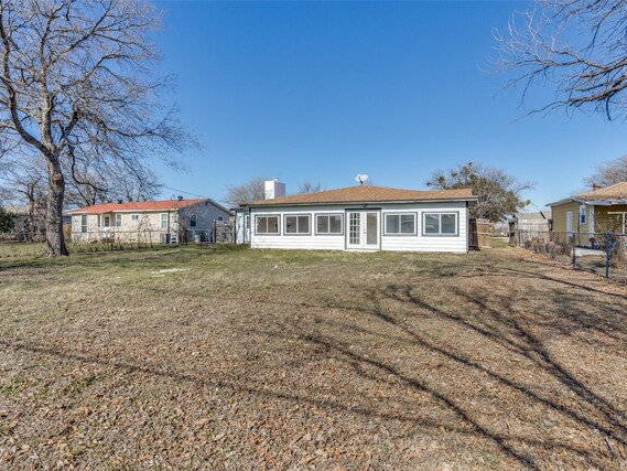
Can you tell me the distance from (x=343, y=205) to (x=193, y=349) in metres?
12.6

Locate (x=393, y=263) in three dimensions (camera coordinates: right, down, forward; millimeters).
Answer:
(2583, 887, 10729)

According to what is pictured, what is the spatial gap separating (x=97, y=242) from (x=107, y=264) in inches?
683

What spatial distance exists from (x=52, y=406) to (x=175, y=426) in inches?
43.0

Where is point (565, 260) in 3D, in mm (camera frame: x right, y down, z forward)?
(7866, 793, 10414)

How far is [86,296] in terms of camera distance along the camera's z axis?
20.9 ft

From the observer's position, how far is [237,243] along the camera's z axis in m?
23.9

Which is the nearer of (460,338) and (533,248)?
(460,338)

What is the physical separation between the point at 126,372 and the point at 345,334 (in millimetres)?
2356

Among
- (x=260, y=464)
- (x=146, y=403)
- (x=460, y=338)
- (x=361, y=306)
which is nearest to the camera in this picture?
(x=260, y=464)

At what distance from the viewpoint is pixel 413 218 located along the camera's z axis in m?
14.8

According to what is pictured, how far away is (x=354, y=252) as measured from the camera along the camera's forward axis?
1506 centimetres

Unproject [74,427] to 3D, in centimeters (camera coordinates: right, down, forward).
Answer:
(-167, 134, 234)

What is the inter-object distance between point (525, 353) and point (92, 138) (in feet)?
52.4

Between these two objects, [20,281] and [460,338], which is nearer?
[460,338]

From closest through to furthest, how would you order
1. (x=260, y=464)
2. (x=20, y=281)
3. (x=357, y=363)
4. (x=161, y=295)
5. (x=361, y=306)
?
(x=260, y=464) < (x=357, y=363) < (x=361, y=306) < (x=161, y=295) < (x=20, y=281)

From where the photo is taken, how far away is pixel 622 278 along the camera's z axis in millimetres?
7061

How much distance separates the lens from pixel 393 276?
26.6ft

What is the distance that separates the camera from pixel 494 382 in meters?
2.90

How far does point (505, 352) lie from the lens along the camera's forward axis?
3.53 meters

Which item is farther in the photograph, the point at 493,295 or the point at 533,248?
the point at 533,248

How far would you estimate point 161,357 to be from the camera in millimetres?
3468

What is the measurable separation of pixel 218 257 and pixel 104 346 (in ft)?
32.3
